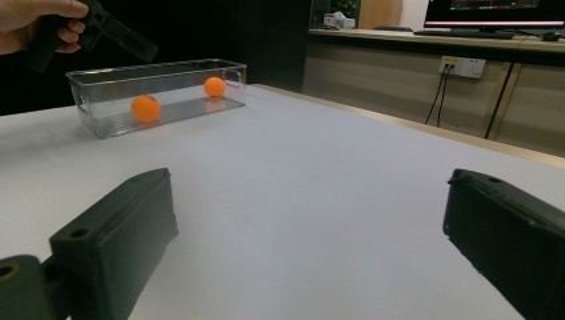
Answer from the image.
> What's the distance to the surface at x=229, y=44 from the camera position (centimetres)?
93.1cm.
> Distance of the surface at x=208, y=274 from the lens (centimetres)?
19.0cm.
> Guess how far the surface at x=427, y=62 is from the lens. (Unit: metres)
1.409m.
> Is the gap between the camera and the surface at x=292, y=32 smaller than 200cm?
Yes.
